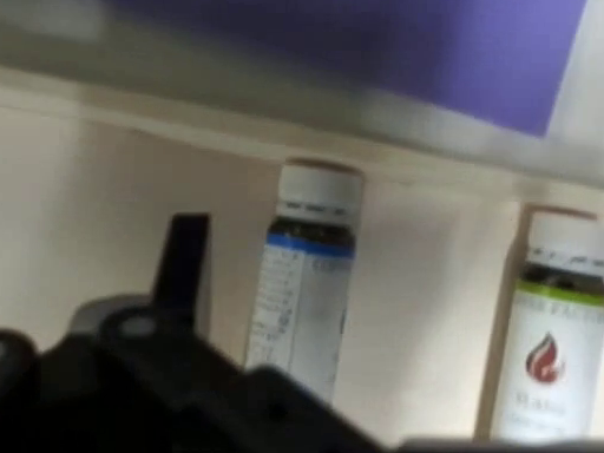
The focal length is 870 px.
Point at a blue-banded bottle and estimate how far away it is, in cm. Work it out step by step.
Pixel: (304, 295)
Edge pixels: (258, 271), (349, 286)
Apparent size = √((349 - 258)² + (286 - 271)²) = 92 px
Actual size ≈ 2.4 cm
Distance from the camera = focal length · actual size / apparent size = 870 · 2.4 / 92 = 22.7 cm
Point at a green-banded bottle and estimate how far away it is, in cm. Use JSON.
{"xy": [552, 354], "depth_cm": 21.9}
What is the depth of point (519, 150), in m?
0.245
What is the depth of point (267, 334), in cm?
22.1
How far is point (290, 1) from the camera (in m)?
0.246
